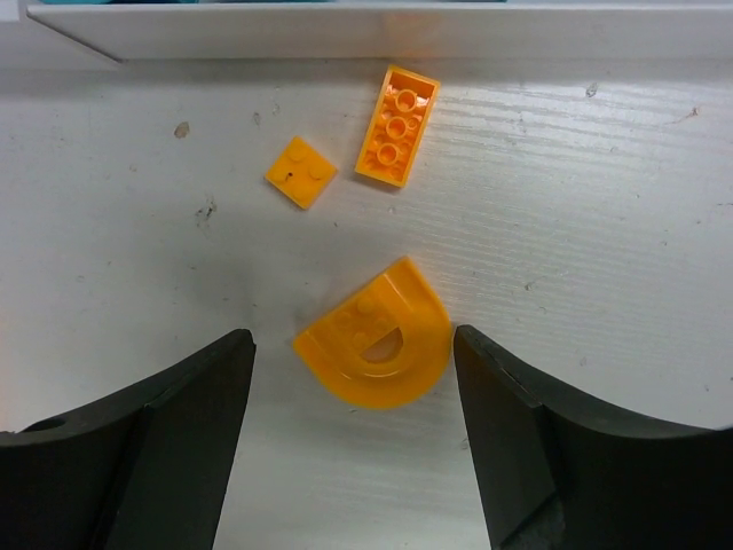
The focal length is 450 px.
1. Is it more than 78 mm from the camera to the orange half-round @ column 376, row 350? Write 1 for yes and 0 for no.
1
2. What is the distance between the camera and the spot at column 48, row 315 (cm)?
Around 15.7 cm
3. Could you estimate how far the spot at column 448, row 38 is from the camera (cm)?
Around 11.9 cm
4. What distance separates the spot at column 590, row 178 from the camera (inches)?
Around 5.6 in
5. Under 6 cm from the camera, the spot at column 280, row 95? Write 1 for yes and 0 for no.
0
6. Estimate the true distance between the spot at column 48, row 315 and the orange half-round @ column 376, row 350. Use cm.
Around 11.5 cm
